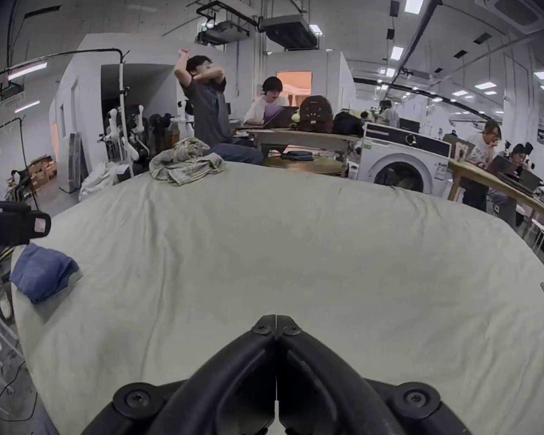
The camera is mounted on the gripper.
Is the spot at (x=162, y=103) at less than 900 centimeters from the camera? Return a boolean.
True
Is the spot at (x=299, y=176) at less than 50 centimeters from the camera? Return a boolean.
False
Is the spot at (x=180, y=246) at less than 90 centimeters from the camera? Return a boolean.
True
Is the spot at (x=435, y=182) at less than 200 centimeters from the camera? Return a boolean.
True
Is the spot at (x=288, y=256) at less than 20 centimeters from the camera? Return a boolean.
False
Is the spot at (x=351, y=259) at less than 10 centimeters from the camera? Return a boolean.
False
